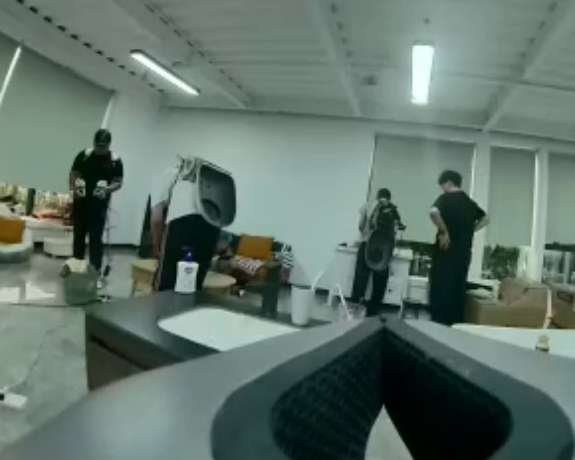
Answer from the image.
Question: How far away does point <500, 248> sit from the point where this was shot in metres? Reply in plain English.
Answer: It's roughly 3.6 meters from the lens.

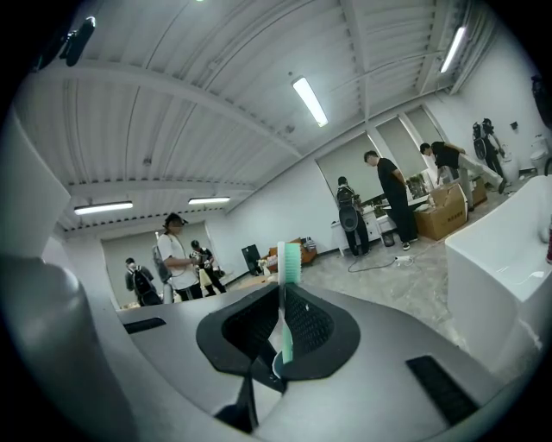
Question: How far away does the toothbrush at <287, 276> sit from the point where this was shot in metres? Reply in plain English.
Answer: It's roughly 0.1 meters from the lens.

